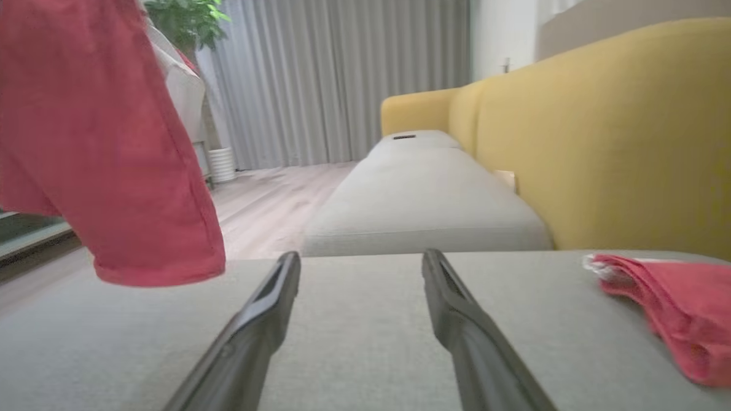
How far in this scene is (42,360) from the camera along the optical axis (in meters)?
0.287

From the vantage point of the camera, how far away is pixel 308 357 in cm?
25.7

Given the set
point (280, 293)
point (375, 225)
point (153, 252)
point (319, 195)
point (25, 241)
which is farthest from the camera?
point (319, 195)

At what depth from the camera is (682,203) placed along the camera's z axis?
0.493m

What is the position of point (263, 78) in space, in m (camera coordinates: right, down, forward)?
(-1.285, -1.588, 3.912)

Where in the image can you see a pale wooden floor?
[264,199]

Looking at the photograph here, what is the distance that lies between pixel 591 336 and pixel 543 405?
0.875ft

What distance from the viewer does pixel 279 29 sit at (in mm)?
3724

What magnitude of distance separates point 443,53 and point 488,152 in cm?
267.3

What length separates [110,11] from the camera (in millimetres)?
208

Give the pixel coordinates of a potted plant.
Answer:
[187, 11]

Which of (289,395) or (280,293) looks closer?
(280,293)

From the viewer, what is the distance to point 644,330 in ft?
0.835

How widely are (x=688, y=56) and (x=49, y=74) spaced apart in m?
0.749

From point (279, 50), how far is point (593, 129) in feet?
12.939

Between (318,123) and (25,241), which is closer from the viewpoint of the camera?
(25,241)

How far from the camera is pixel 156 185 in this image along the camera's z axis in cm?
23.3

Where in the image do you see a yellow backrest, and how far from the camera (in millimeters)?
(609,125), 512 millimeters

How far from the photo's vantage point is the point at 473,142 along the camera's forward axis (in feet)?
5.457

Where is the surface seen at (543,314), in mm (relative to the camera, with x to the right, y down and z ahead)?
(173, 106, 286)
